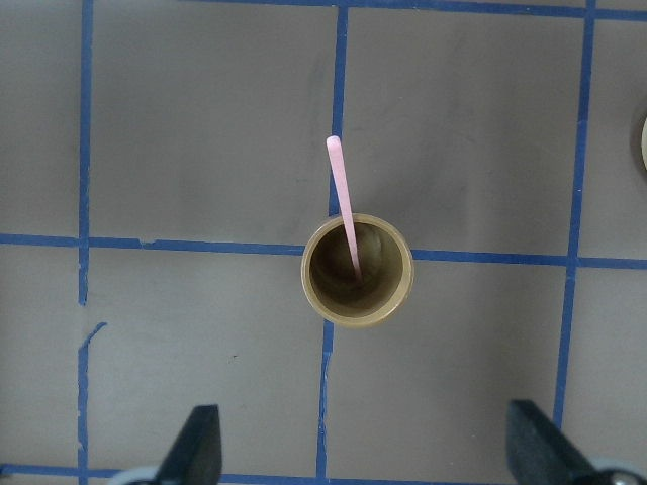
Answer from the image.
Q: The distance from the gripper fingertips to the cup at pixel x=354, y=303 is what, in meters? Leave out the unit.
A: 0.232
